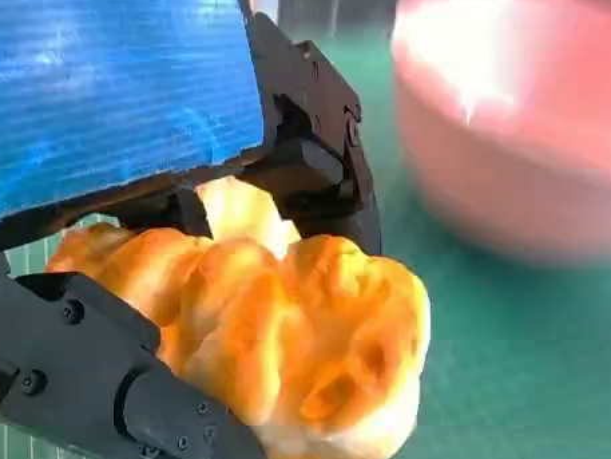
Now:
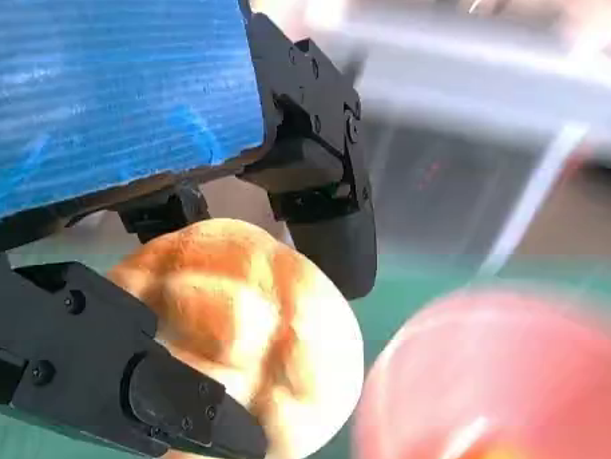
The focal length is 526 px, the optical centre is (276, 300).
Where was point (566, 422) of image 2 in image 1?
[562, 94]
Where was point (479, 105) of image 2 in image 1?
out of view
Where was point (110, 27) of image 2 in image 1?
on the gripper
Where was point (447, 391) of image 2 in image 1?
[462, 77]
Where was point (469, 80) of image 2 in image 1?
out of view
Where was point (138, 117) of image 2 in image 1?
on the gripper
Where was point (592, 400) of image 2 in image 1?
[583, 68]
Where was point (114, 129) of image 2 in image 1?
on the gripper
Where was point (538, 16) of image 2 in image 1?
out of view
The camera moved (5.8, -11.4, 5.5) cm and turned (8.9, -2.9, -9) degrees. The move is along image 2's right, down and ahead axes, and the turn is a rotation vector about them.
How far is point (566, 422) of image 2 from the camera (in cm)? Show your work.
Same point in image 1: (562, 94)
Lens distortion: small
Corrected for the turn = (562, 94) rotated by (-8.9, 2.9, 9) degrees = (607, 226)
Shift in y = 226 − 422 = -196 px
Pixels from centre = 226 − 300 = -74 px
Depth = (focal length × move down − pixels from centre × move ahead) ÷ shift = (526 × (-11.4) − (-74) × 5.5) ÷ (-196) = (-5996.4 − (-407)) ÷ (-196) = -5589.4 ÷ (-196) = 28.5 cm
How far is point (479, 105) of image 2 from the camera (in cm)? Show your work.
Same point in image 1: out of view, so can't triangulate
Estimated depth ≈ 79.8 cm
